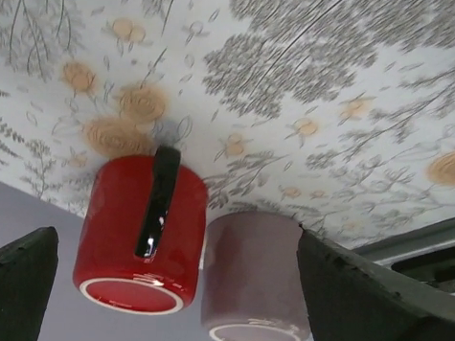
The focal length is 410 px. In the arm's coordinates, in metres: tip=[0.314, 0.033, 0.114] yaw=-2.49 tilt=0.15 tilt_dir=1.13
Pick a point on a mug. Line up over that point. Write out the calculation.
Mug: pixel (135, 275)
Where the gripper would land: (204, 55)
Gap right in the image: about -0.027 m
Gap up in the image: about -0.099 m
Image right, in the arm's axes = (cos(yaw), sin(yaw)) = (cos(-2.49), sin(-2.49)) = (-0.795, -0.606)
Image up, in the arm's axes = (-sin(yaw), cos(yaw)) = (0.606, -0.795)
Move = gap right * image right + gap up * image up = -0.027 * (-0.795, -0.606) + (-0.099) * (0.606, -0.795) = (-0.039, 0.095) m
Goal = tip + move = (0.314, 0.033) + (-0.039, 0.095) = (0.275, 0.128) m
Distance to move = sqrt((-0.039)^2 + 0.095^2) = 0.103 m
Already lined up (within 0.02 m)? 0.103 >= 0.02, so no
